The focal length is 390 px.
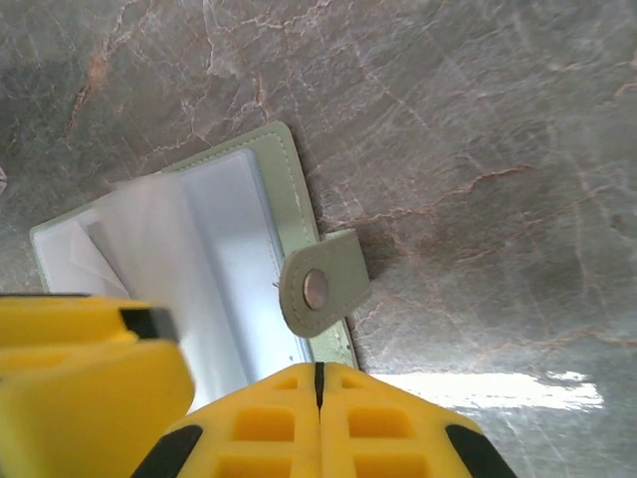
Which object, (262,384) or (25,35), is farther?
(25,35)

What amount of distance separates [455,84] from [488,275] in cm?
5.7

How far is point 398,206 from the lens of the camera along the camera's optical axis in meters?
0.124

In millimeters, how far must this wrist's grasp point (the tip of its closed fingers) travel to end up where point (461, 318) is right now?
53

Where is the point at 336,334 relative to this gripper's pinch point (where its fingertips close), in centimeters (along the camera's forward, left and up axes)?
(4.4, -0.5, 0.0)

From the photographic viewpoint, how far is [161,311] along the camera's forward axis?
0.436ft

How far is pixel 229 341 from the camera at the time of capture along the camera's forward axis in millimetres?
153

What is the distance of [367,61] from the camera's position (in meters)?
0.121

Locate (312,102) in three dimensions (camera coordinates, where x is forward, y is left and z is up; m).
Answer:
(0.131, 0.004, 0.045)

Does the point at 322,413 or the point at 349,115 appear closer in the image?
the point at 322,413

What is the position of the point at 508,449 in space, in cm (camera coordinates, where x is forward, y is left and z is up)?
(12.2, -5.9, -6.8)

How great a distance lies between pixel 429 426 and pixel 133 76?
0.167 m

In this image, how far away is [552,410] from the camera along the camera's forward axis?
115mm

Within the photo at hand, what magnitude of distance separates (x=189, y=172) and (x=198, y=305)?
0.053 meters

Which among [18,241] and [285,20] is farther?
[18,241]

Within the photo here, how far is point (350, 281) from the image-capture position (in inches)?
4.40

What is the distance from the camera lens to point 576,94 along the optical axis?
0.101m

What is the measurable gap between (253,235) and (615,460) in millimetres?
131

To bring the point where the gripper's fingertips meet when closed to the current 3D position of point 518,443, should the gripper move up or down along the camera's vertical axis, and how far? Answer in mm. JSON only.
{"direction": "down", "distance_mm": 30}

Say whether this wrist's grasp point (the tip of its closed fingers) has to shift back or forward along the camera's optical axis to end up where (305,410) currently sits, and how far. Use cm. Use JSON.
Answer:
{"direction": "back", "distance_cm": 2.5}

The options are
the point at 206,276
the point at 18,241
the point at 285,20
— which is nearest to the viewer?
the point at 285,20

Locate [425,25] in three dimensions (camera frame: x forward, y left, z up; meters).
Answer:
(0.113, -0.030, 0.061)

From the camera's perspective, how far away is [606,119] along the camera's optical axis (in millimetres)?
99

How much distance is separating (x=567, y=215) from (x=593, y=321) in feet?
0.100

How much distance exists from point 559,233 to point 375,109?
6.5 centimetres

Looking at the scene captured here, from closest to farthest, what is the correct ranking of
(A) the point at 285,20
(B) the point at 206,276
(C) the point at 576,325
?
1. (C) the point at 576,325
2. (A) the point at 285,20
3. (B) the point at 206,276

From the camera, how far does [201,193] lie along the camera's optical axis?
0.151m
